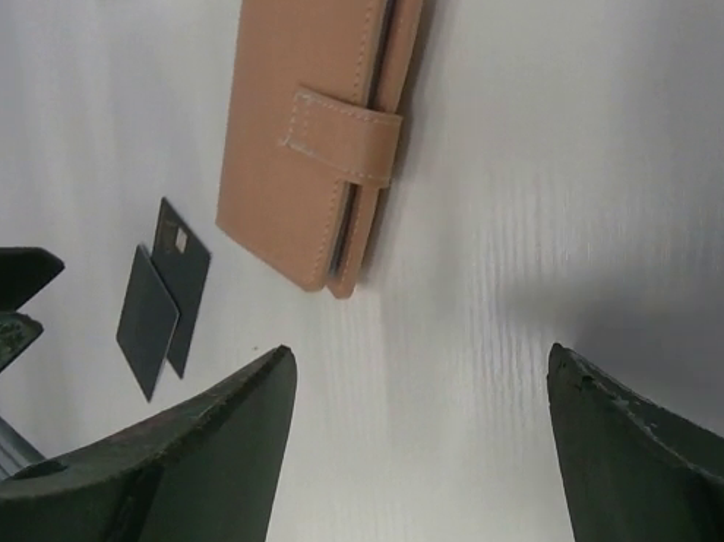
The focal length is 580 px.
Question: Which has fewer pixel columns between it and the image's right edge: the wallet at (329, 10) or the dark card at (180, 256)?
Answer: the wallet

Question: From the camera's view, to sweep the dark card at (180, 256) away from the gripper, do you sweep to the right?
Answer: no

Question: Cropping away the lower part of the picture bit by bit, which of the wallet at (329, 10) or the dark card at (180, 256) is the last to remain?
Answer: the wallet

